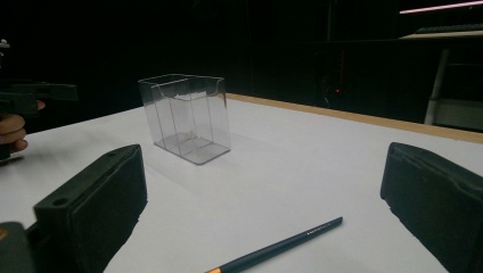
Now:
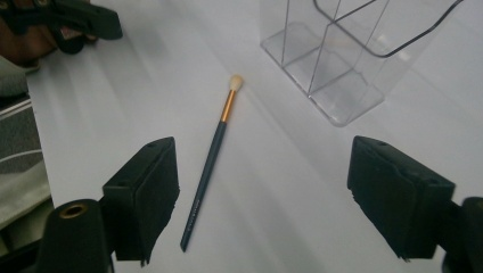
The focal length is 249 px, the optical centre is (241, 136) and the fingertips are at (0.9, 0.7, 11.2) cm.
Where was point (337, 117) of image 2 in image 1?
[198, 161]
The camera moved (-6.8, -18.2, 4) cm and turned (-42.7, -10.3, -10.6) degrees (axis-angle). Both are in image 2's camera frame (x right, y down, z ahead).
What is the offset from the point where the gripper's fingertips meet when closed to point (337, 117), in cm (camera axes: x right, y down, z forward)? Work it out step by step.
Same point in image 1: (198, 161)
Lens distortion: small
Corrected for the turn = (198, 161) rotated by (42.7, 10.3, 10.6) degrees = (256, -56)
Shift in y = -56 - 117 = -173 px
Pixels from centre = -56 - 136 = -192 px
Depth = (focal length * move down - pixels from centre * move ahead) / shift = (249 * (-18.2) - (-192) * 4) / (-173) = (-4531.8 - (-768)) / (-173) = -3763.8 / (-173) = 21.8 cm
Right of the camera = (x - centre x) * depth / focal length = (337 - 241) * 21.8 / 249 = 8.4 cm
Down from the camera = (y - centre y) * depth / focal length = (117 - 136) * 21.8 / 249 = -1.7 cm
From the fingertips = (right, down, depth) - fingertips = (8.4, -1.7, 21.8) - (0.9, 0.7, 11.2) = (7.5, -2.4, 10.6) cm
Between the fingers? no
